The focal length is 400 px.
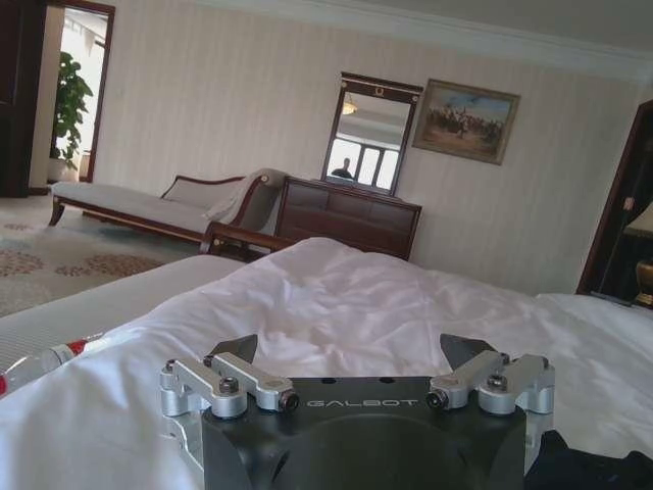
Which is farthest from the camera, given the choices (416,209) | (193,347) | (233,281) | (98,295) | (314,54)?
(314,54)

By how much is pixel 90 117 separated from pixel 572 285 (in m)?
5.446

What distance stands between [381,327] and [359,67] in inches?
126.20

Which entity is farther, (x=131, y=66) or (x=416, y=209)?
(x=131, y=66)

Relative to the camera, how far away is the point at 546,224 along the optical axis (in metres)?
3.456

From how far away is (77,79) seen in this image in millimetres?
4748

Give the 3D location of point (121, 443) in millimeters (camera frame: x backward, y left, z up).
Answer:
(-336, 173, -163)

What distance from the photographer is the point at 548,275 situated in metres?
3.502

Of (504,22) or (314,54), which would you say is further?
(314,54)

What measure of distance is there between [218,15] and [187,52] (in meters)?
0.434

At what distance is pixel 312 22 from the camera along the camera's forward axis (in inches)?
138.08

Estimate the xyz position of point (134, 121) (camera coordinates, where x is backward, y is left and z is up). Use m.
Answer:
(-3.814, 1.845, 1.213)

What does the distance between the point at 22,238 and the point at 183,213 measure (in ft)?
3.582

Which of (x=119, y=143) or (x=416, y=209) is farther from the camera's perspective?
(x=119, y=143)

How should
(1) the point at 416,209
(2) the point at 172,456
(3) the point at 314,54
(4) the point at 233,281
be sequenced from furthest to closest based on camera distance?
(3) the point at 314,54 > (1) the point at 416,209 > (4) the point at 233,281 > (2) the point at 172,456

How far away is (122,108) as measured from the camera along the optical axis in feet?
12.509

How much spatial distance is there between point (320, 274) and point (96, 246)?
2.540m

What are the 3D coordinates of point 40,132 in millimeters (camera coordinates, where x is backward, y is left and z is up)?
(-4193, 3017, 1229)

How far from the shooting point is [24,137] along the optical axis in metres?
3.963

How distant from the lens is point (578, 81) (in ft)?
10.788

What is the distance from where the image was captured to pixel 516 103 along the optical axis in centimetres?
337.0

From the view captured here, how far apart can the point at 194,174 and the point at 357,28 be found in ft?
6.452

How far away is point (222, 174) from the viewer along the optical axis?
12.374 ft
